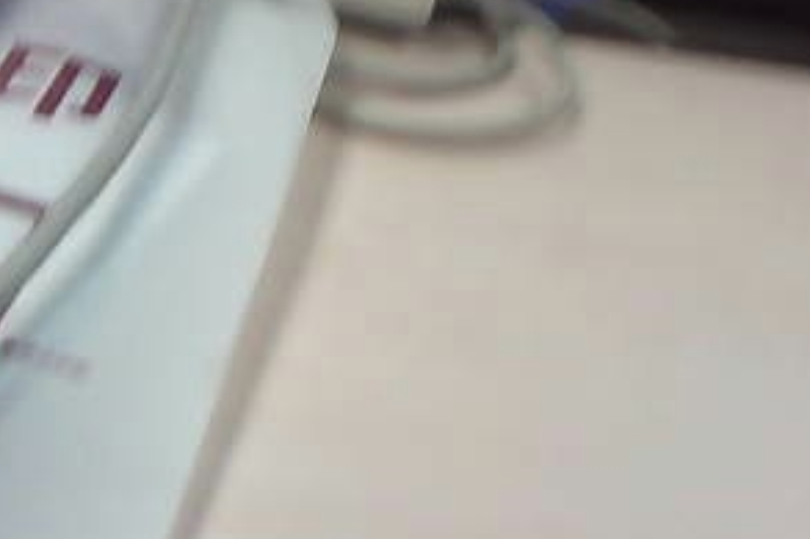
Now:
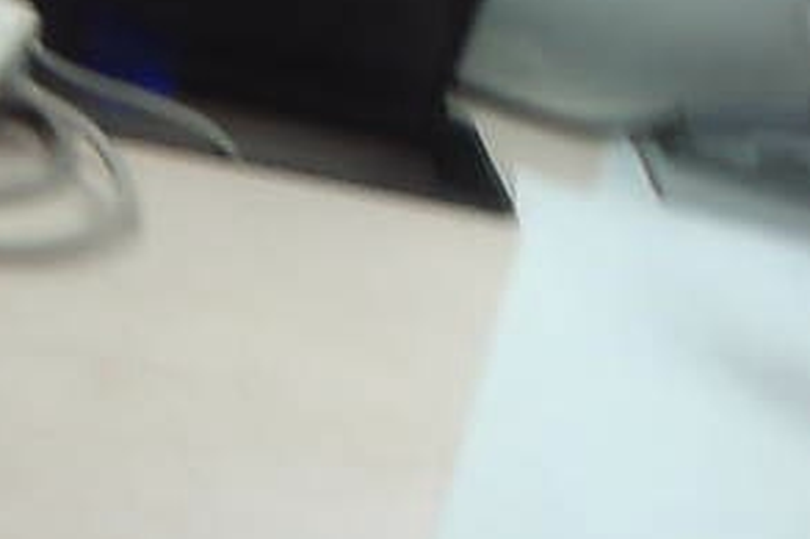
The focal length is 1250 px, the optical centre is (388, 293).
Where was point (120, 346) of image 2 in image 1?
[579, 223]
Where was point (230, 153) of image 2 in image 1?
[671, 41]
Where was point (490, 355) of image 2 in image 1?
out of view
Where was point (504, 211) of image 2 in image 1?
out of view
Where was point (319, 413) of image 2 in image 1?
[794, 290]
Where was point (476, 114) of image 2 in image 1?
out of view
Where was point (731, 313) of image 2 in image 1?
out of view
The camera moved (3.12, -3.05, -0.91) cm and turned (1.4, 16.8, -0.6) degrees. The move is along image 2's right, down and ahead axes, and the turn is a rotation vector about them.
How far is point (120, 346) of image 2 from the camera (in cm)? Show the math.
Same point in image 1: (579, 223)
Lens distortion: small
Corrected for the turn = (579, 223) rotated by (-1.4, -16.8, 0.6) degrees = (210, 254)
Shift in y = 254 - 346 = -92 px
Pixels from centre = 254 - 293 = -39 px
Depth = (focal length × move down - pixels from centre × move ahead) / shift = (1250 × (-3.05) - (-39) × (-0.91)) / (-92) = (-3812.5 - 35.49) / (-92) = -3847.99 / (-92) = 41.8 cm
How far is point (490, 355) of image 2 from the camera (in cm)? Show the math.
Same point in image 1: out of view, so can't triangulate
Estimated depth ≈ 48.6 cm
